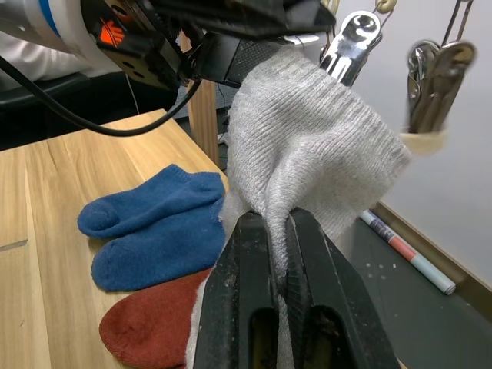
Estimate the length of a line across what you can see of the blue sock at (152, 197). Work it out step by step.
True size ≈ 17.6 cm
Endpoints: (78, 225), (217, 174)
Apparent size = √((217 - 78)² + (225 - 174)²) = 148 px
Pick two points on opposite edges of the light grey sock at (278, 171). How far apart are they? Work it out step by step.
True size ≈ 6.3 cm
Endpoints: (225, 227), (354, 94)
Apparent size = √((354 - 225)² + (227 - 94)²) = 185 px
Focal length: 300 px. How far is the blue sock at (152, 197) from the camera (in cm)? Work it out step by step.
Distance from the camera = focal length · true size / apparent size = 300 · 17.6 / 148 = 35.7 cm
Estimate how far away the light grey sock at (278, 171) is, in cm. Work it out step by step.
Distance from the camera = focal length · true size / apparent size = 300 · 6.3 / 185 = 10.2 cm
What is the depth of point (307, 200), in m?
0.097
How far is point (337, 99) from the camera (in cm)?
9.8
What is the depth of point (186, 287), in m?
0.286
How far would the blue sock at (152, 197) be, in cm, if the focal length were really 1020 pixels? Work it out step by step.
Distance from the camera = focal length · true size / apparent size = 1020 · 17.6 / 148 = 121.3 cm
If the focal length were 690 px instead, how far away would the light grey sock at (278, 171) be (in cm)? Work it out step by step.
Distance from the camera = focal length · true size / apparent size = 690 · 6.3 / 185 = 23.5 cm
